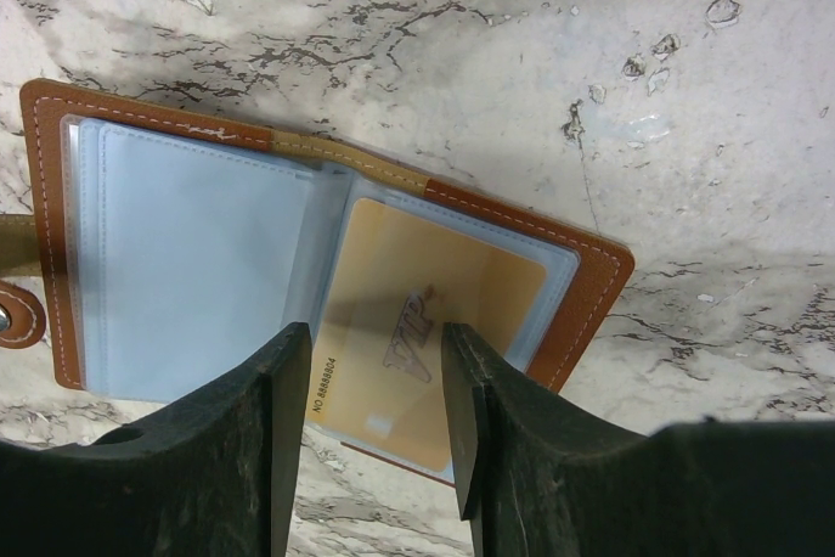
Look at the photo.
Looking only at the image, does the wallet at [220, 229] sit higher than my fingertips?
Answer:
yes
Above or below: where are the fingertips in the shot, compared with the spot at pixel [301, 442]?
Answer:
above
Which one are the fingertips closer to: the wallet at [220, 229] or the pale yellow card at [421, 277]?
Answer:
pale yellow card
